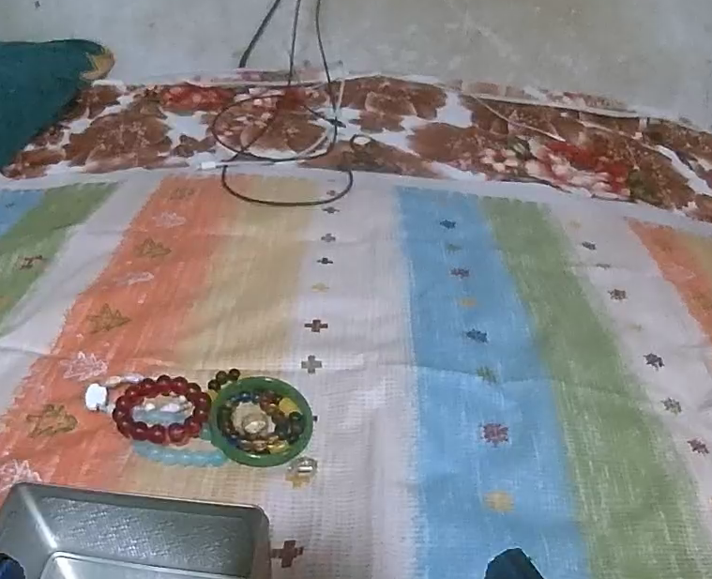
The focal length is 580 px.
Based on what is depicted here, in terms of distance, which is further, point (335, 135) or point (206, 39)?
point (206, 39)

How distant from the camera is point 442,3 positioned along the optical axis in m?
0.968

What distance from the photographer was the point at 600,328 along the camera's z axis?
526 mm

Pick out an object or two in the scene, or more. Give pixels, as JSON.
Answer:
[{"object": "red bead bracelet", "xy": [161, 408]}, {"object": "pale blue strand", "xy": [178, 458]}, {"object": "green bangle", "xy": [265, 422]}]

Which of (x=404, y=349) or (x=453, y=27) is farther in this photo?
(x=453, y=27)

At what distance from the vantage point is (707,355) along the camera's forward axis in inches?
20.14

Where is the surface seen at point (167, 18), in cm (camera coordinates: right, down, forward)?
(-33.9, -54.9, 100.6)

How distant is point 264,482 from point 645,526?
0.261 m

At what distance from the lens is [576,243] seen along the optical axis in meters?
0.682

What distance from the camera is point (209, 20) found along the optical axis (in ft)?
3.308

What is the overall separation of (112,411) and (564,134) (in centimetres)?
85.1

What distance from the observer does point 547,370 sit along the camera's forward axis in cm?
46.0

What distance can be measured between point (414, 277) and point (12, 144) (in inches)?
28.28

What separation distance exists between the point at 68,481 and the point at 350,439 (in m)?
0.193

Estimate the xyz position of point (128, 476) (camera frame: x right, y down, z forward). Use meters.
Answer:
(-0.147, 0.119, 0.339)

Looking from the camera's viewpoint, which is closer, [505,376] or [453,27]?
[505,376]

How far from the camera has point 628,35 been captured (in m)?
0.952

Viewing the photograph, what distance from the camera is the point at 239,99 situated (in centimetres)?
99.5
